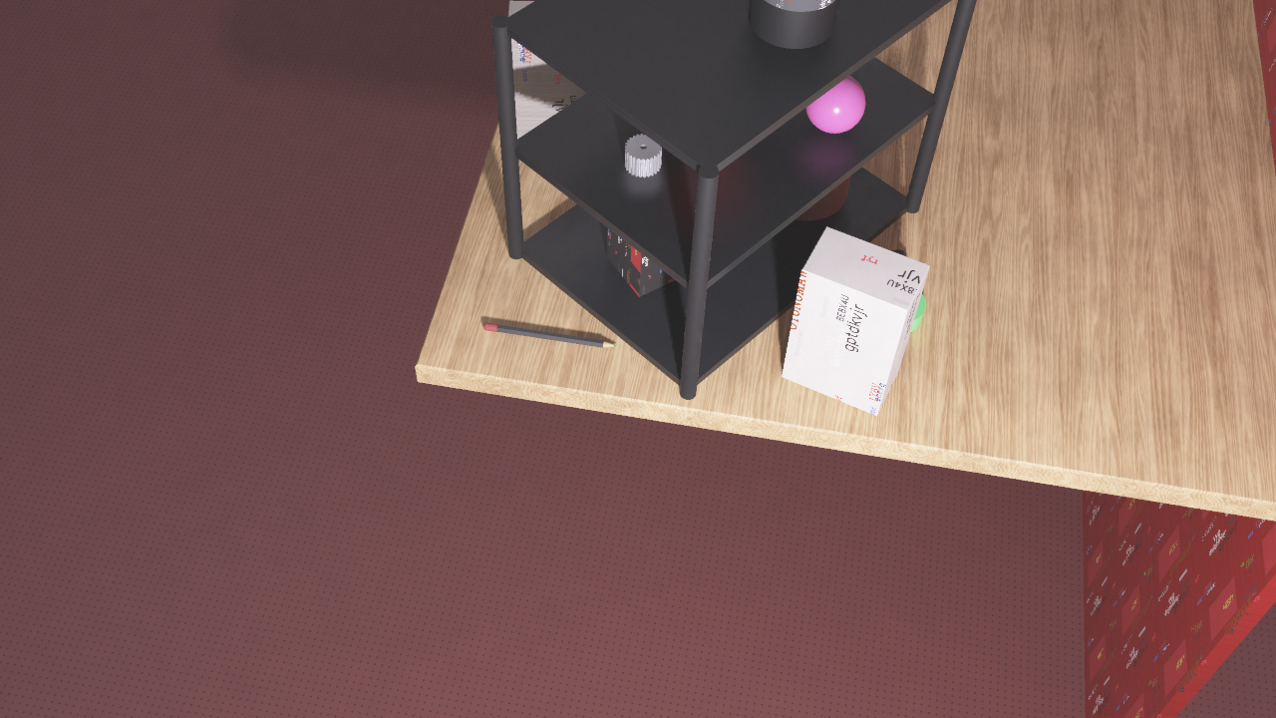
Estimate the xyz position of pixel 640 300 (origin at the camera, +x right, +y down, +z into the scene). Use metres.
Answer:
(0.003, -0.059, 1.406)

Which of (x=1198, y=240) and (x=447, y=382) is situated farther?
(x=1198, y=240)

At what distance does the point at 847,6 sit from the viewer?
1.230 m

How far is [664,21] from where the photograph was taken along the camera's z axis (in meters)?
1.212

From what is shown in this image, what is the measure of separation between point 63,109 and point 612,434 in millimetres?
1262

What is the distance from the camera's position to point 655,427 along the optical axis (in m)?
2.240

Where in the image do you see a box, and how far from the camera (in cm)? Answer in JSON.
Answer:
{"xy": [852, 319], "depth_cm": 125.3}

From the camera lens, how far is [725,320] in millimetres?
1394

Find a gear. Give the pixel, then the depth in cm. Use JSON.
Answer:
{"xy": [642, 156], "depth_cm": 128.9}

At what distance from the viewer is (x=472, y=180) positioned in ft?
8.364

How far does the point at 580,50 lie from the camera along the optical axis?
1.187 meters

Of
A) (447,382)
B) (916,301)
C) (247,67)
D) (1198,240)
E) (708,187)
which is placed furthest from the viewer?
(247,67)

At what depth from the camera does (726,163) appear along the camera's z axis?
3.677 ft

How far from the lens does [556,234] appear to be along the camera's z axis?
145.6 cm

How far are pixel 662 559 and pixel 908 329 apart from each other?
0.896 m

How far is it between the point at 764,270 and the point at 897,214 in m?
0.167

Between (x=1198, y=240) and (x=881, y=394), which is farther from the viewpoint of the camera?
(x=1198, y=240)

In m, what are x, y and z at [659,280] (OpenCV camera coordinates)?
(0.022, -0.079, 1.407)

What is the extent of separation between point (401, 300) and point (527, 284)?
3.267 feet
